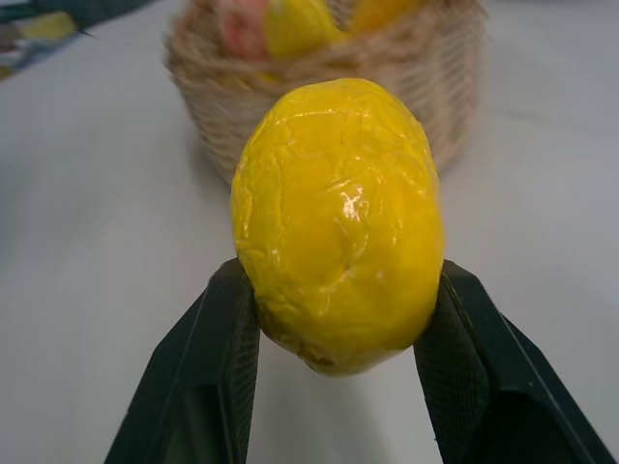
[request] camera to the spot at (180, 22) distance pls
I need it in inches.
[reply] 10 inches.
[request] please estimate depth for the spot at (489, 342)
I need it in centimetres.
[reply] 6 centimetres.
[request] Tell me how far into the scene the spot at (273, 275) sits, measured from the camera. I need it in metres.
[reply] 0.07 metres.
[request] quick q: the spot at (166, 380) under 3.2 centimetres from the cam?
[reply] No.
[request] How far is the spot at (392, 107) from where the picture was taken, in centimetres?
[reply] 9 centimetres.
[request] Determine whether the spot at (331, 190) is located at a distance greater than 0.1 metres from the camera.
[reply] No.
